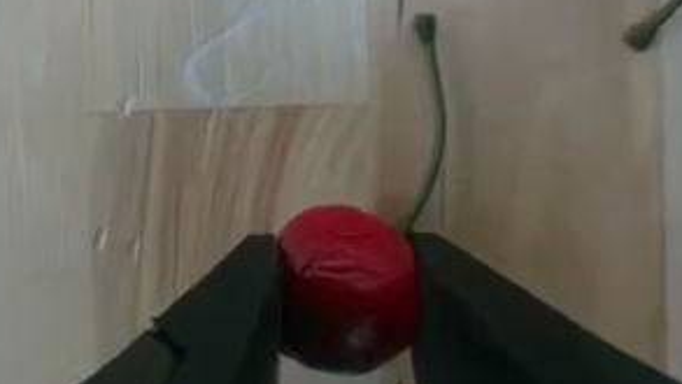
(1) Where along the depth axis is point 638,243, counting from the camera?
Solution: 119 mm
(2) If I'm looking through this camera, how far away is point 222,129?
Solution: 114 mm
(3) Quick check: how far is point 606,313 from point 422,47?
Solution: 49 mm
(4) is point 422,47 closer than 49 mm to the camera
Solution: nope
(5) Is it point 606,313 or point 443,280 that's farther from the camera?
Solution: point 606,313
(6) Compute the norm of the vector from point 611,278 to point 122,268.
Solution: 74 mm
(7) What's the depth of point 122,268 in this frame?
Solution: 115 mm
